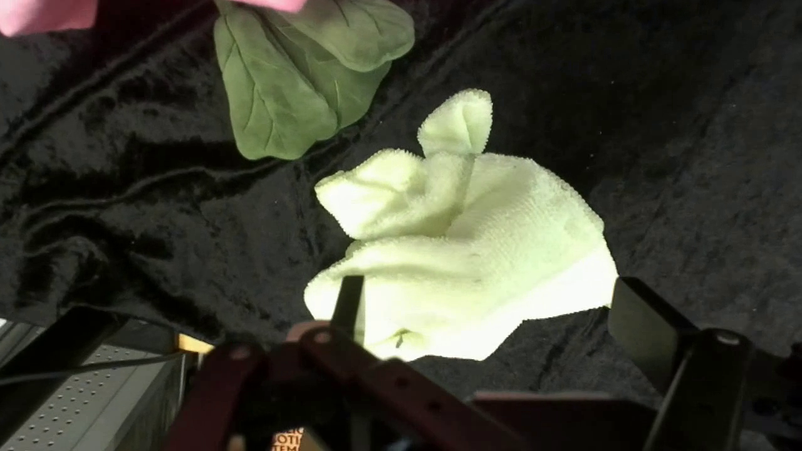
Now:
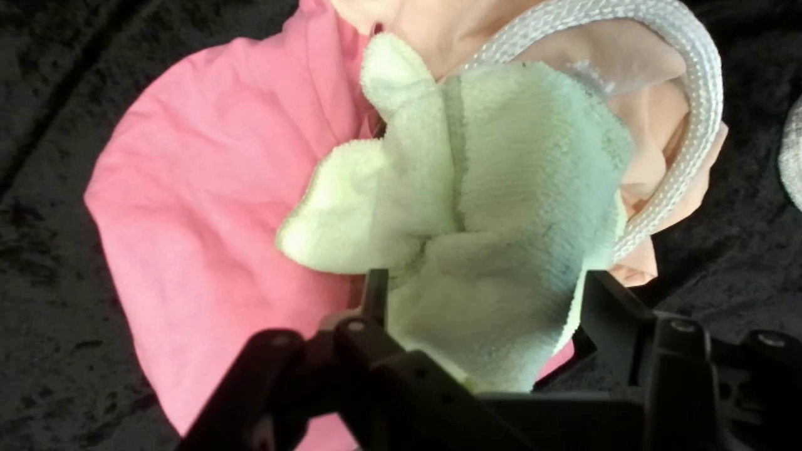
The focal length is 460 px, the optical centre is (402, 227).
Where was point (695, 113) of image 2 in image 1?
out of view
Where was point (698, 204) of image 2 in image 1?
out of view
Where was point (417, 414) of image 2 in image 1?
on the gripper
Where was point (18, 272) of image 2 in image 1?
out of view
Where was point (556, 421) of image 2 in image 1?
on the gripper
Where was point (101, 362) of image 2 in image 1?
out of view
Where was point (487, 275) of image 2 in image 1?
out of view
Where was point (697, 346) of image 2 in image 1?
on the gripper
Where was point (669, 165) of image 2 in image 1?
out of view
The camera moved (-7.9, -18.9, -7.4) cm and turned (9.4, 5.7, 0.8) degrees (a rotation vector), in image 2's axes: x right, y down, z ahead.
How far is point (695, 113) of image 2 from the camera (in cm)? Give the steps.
Match in image 1: out of view, so can't triangulate
Depth ≈ 23.6 cm
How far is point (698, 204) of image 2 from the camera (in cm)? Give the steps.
Match in image 1: out of view, so can't triangulate
Depth ≈ 29.8 cm
